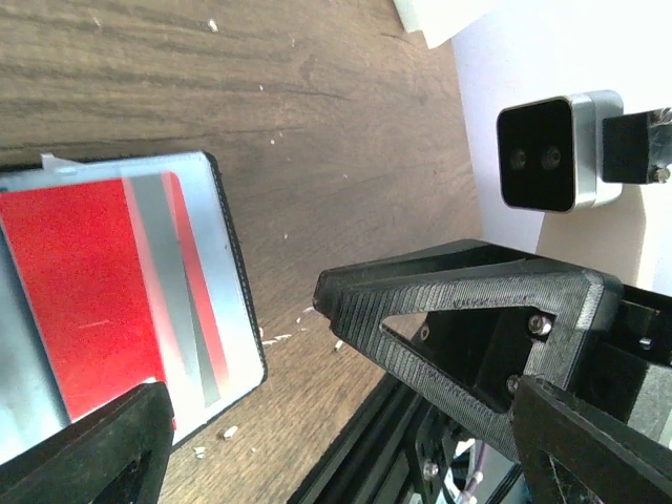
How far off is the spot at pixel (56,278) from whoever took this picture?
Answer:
Around 112 millimetres.
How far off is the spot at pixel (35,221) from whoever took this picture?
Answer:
Around 109 millimetres.
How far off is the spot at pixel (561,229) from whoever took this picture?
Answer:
Around 174 millimetres.
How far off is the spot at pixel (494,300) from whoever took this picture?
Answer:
Around 128 millimetres.
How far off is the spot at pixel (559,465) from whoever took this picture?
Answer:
Around 79 millimetres.
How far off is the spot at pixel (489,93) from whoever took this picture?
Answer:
Around 574 millimetres.
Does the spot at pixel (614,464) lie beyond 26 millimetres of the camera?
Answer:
Yes
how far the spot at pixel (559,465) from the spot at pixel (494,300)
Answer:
I'd say 56 millimetres.
